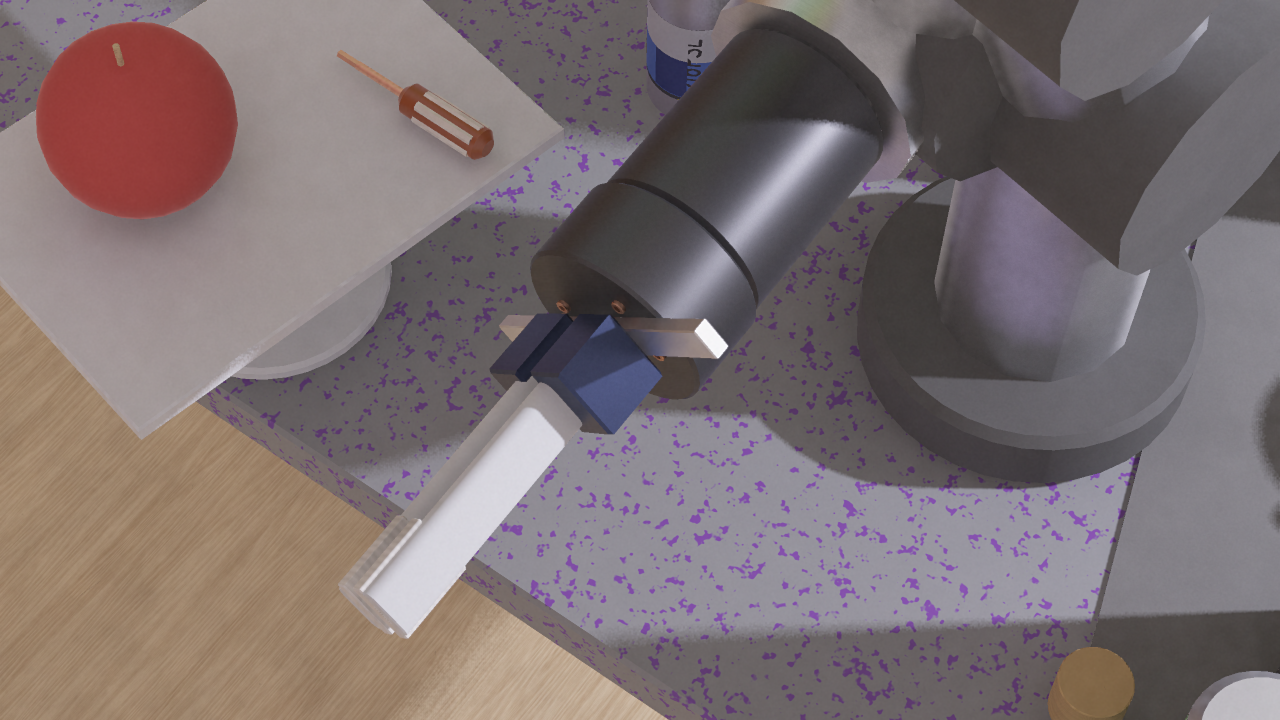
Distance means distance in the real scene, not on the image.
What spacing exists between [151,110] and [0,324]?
4.050 feet

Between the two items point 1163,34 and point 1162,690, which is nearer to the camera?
point 1163,34

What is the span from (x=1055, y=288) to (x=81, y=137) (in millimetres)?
364

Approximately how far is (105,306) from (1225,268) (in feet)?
1.535

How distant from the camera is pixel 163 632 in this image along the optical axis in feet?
6.175

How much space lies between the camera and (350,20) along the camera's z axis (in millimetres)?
962

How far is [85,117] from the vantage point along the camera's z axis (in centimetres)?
85.7

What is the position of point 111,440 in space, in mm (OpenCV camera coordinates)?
(-444, 68, 1973)

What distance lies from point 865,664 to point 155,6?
1.477 feet

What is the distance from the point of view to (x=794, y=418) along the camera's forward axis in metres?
0.967

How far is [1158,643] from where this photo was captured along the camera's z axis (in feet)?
2.996

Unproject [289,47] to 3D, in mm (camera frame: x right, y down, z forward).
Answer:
(-143, -127, 955)

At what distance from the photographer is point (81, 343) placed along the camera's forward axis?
881mm

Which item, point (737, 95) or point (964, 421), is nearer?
point (737, 95)

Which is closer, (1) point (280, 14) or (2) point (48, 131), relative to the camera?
(2) point (48, 131)

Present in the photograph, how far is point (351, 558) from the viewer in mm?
1918

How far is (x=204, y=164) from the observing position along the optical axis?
0.876 meters

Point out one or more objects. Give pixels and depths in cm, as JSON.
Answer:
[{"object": "screwdriver", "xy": [434, 114], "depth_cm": 92.0}]
